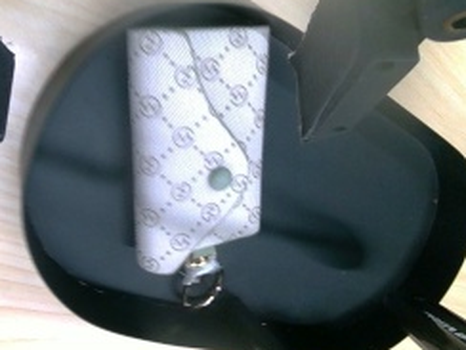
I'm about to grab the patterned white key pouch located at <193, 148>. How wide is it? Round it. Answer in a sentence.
It measures about 6 centimeters.
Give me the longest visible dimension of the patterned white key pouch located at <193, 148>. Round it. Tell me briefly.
Looks like 10 centimeters.
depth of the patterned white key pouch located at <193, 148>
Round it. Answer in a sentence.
I'd estimate 17 centimeters.
